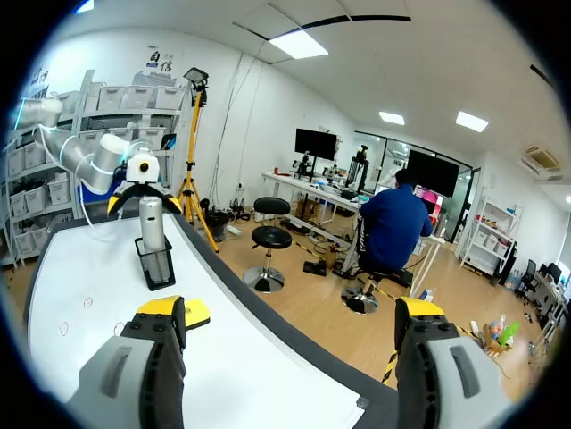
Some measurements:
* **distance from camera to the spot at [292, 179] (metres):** 2.5
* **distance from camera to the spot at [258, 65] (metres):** 2.3
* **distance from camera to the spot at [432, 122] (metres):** 2.9
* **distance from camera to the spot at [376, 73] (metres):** 2.0
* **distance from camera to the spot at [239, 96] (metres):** 2.4
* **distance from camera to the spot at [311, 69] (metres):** 2.5
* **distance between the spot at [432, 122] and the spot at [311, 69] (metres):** 2.8
